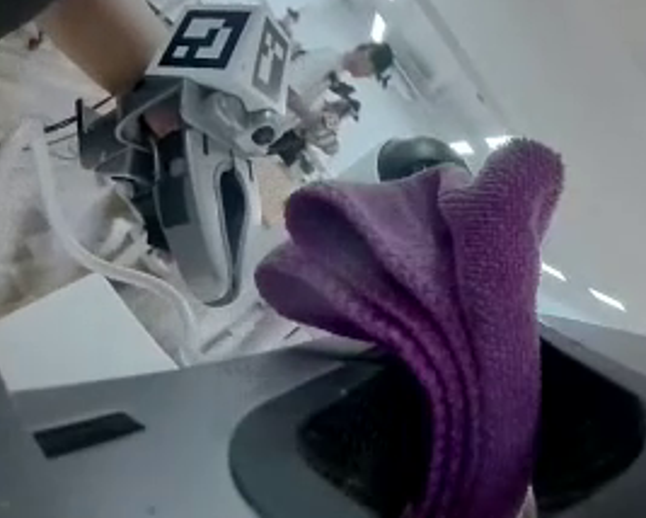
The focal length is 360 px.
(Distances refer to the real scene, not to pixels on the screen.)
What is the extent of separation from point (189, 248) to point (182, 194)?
0.104 ft

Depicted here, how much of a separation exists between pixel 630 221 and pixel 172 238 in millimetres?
3371

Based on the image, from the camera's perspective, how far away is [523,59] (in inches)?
80.13

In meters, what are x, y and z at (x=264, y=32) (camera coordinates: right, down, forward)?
(-0.051, -0.150, 0.234)

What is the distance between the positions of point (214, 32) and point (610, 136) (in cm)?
306.8

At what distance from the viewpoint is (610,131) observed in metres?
2.11

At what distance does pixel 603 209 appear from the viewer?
2361 mm

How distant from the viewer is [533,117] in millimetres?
2187

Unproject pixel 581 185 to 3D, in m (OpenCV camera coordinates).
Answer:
(1.977, -0.483, 2.316)

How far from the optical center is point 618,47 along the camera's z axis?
1.83 m

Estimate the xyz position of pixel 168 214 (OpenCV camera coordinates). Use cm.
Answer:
(-9.4, -2.3, 23.5)

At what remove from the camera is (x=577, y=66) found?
1.97 metres

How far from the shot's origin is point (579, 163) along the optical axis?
225.3cm

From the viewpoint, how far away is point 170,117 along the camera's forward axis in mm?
226

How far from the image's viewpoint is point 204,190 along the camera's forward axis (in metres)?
0.24
